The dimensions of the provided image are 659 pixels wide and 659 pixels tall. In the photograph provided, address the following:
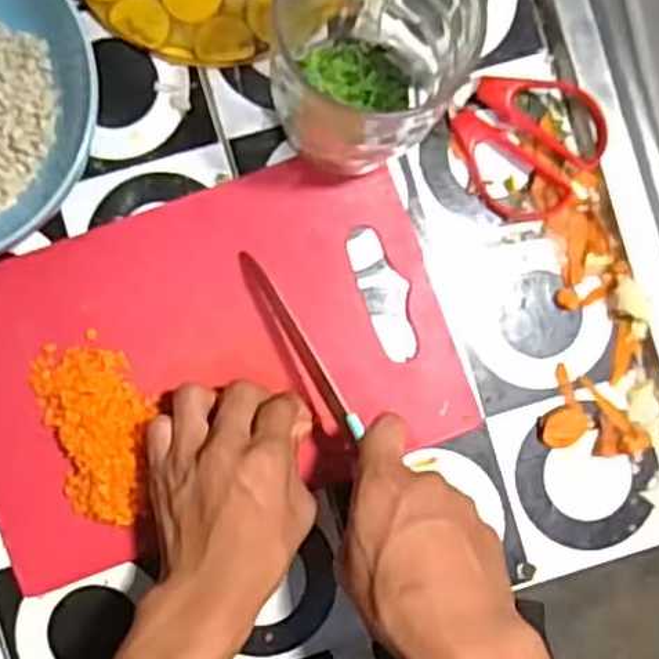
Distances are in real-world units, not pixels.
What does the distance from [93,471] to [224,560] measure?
99mm

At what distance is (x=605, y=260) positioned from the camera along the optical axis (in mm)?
492

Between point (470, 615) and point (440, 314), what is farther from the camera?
point (440, 314)

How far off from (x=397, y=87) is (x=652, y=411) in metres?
0.24

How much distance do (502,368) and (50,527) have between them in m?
0.27

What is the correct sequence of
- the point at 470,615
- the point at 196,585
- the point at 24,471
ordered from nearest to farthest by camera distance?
the point at 470,615 < the point at 196,585 < the point at 24,471

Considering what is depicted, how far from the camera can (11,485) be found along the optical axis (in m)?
0.46

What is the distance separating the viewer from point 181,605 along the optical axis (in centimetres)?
39.2

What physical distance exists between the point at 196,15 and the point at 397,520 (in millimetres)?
300

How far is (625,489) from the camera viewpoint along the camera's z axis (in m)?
0.50

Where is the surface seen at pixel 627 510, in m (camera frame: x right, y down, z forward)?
(0.175, 0.107, 0.500)

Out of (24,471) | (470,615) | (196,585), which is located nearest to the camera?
(470,615)

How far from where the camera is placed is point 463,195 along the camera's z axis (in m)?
0.50

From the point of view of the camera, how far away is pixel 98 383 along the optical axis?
18.11 inches

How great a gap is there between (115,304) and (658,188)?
32.2 cm

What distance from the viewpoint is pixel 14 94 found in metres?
0.44

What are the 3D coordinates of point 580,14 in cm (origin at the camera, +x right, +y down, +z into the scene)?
(14.2, -17.9, 48.9)

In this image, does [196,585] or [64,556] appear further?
[64,556]

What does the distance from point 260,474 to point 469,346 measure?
0.16 meters

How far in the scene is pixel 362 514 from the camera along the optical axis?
1.303ft

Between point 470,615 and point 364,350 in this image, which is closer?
point 470,615

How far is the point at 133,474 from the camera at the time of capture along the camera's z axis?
0.46 m

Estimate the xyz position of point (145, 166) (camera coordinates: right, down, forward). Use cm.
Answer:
(-10.6, -9.3, 48.3)
